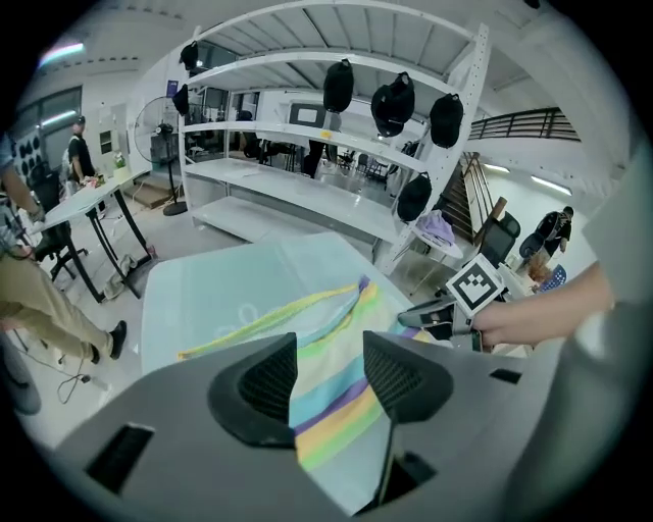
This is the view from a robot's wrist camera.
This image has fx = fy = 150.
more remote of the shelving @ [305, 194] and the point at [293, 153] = the point at [293, 153]
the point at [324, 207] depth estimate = 0.897m
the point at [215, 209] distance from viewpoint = 1.399m
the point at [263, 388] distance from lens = 0.071m
